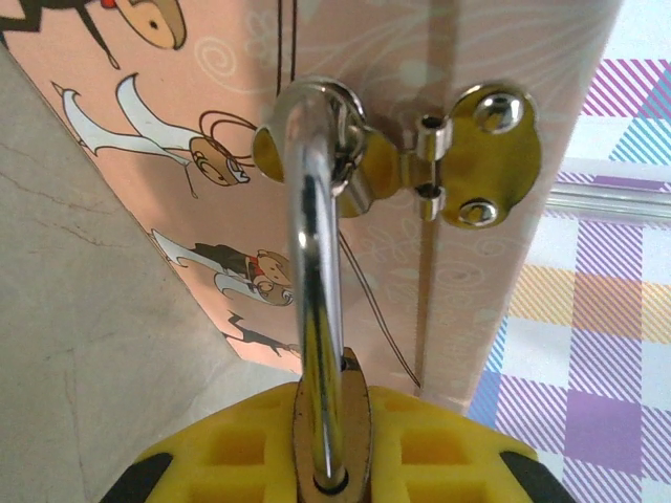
Prompt: Is the gap between the gripper fingertips and the gold hasp seen at (477,157) larger than 10 centimetres, measured in a straight line? Answer yes or no.
Response: No

Prompt: Is the tin seen at (211,94) to the right or left of the gripper in the image?
Response: Left

Prompt: Do the gripper's fingertips sit more than 10 centimetres away from the padlock seen at (316,241), measured in a straight line? Answer yes or no.
Response: No

Prompt: In the wrist camera image, which vertical direction is the padlock seen at (316,241) from the tin seen at (211,94)? Reply with down or up.
Response: Down

Prompt: Keeping the tin seen at (211,94) where it is, which way must the shackle seen at (312,169) be moved to reach it, right or left?
Response: Left

